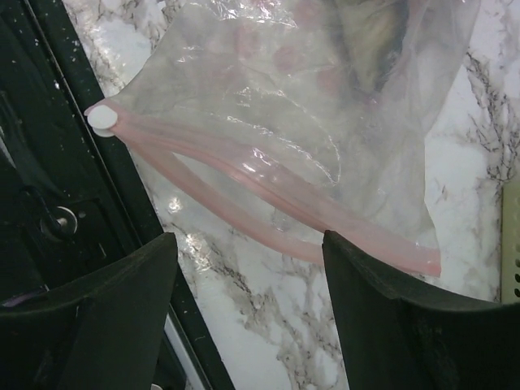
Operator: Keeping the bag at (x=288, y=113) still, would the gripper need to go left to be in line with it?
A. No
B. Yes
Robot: A. No
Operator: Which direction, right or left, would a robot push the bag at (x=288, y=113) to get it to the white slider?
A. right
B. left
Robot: B. left
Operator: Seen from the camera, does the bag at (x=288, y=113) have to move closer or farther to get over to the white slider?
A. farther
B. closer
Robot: B. closer
